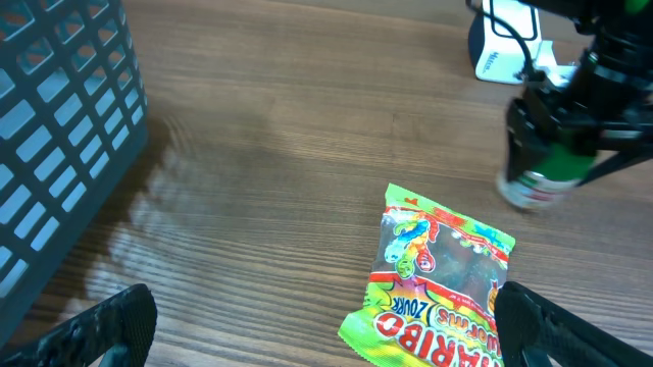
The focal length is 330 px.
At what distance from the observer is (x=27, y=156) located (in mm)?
217

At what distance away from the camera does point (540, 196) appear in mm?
339

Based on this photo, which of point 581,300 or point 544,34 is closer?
point 581,300

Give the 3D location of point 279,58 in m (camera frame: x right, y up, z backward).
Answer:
(-0.075, 0.193, -0.509)

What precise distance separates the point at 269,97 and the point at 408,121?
0.192 m

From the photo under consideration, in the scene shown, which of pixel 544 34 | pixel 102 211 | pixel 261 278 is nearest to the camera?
pixel 261 278

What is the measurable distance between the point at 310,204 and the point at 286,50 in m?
0.292

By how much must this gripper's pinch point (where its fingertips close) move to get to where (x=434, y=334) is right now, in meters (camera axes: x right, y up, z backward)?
(0.083, -0.083, -0.159)

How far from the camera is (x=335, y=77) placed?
1.614ft

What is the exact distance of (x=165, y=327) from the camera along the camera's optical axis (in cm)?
27.0

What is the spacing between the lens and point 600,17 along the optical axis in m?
0.247

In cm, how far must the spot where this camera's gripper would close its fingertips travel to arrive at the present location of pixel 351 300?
21.6

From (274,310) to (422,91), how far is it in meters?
0.374

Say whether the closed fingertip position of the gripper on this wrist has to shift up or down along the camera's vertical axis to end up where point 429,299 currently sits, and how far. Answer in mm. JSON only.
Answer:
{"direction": "down", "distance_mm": 59}

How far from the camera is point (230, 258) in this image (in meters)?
0.310

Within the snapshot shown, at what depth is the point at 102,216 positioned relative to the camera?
1.061 feet

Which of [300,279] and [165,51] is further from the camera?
[165,51]

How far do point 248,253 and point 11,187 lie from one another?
0.177 meters

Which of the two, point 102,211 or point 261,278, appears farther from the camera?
point 102,211

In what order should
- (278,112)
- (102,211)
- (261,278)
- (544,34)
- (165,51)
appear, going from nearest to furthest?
(261,278)
(102,211)
(278,112)
(165,51)
(544,34)

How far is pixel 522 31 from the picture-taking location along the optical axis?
494 millimetres

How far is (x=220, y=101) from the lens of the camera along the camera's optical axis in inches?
17.28

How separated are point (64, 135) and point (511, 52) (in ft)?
1.803

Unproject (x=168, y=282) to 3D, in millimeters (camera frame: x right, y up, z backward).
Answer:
(-140, -88, -291)

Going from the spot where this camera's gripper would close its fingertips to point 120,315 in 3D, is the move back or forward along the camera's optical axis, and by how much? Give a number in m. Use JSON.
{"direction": "back", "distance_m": 0.020}

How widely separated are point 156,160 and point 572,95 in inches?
16.15

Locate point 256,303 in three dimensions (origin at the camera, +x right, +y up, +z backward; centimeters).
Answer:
(-6.2, -10.4, -28.8)
